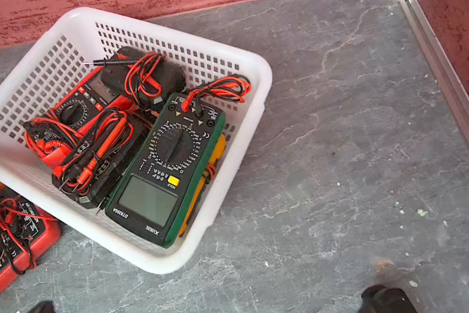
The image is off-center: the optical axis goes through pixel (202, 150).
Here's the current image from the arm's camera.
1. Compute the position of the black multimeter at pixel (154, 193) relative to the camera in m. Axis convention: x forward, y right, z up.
0.353, -0.055, -0.051
